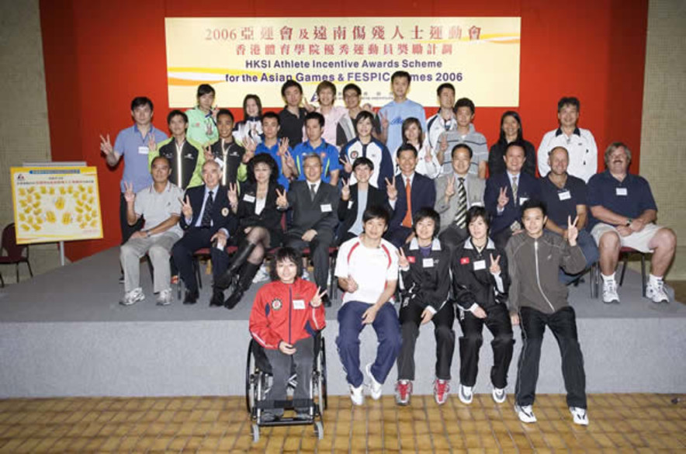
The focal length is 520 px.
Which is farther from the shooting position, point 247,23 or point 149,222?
point 247,23

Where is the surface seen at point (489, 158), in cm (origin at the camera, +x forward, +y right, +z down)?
(505, 143, -67)

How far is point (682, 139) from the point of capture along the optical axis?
21.4 feet

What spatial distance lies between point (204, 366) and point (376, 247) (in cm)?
148

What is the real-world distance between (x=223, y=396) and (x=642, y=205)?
3.73 m

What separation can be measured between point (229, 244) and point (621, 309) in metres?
3.09

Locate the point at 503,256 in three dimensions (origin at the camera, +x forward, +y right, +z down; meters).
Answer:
(3.57, 1.10, 0.20)

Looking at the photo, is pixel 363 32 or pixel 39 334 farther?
pixel 363 32

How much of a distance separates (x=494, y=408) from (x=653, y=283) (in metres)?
1.70

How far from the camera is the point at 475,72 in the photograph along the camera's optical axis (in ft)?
21.4

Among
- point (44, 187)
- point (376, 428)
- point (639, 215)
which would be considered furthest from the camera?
point (44, 187)

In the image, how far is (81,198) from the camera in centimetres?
593

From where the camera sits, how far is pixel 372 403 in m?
3.50

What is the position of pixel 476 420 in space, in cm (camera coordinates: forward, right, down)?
(327, 84, 122)

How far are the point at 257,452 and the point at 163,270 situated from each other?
1.78 m

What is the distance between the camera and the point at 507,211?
171 inches

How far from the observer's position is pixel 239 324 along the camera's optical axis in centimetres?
365

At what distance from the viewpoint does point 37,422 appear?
3311mm

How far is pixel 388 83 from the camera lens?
6574mm

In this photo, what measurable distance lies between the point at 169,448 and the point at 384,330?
4.86 ft

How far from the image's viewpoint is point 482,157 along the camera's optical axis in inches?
195

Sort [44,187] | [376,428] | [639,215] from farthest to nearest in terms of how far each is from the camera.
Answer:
[44,187]
[639,215]
[376,428]

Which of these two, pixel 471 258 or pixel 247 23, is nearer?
pixel 471 258
